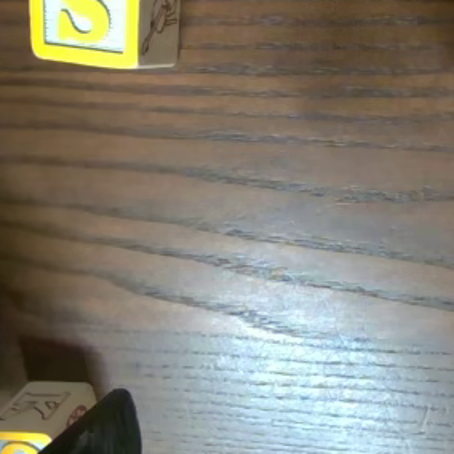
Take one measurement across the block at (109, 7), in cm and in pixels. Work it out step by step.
Physical size ≈ 4.0 cm
Edge pixels: (31, 7), (179, 7)
Size in the image = 179 − 31 = 148 px
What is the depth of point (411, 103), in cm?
15.3
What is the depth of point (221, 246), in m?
0.178
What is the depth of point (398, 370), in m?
0.183
